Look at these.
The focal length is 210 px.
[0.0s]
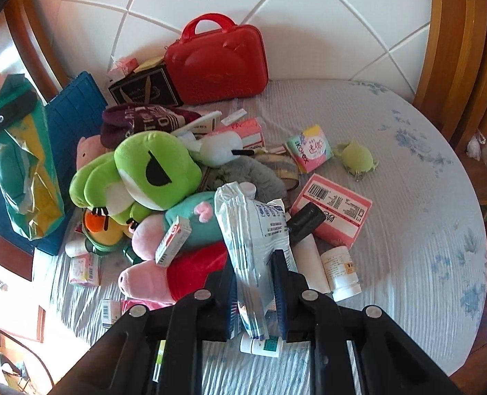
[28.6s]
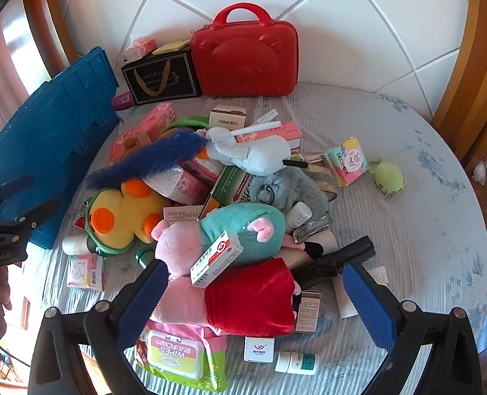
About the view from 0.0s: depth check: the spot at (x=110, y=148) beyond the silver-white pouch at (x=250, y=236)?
Yes.
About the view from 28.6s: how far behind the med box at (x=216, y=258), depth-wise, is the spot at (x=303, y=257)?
7.4cm.
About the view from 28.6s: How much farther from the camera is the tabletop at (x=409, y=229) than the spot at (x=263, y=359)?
11.5cm.
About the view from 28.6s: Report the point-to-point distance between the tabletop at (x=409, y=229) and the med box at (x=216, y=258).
About 37.1cm, straight-line.
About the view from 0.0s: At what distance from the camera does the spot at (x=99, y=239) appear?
Somewhere near 35.9cm.
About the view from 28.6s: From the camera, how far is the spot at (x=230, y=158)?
About 29.0cm from the camera.
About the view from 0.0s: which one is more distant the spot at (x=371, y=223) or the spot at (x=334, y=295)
The spot at (x=371, y=223) is farther.
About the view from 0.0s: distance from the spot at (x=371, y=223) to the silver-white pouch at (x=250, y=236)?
The distance is about 32.6cm.
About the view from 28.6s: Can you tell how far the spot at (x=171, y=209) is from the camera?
Looks like 32.1cm.
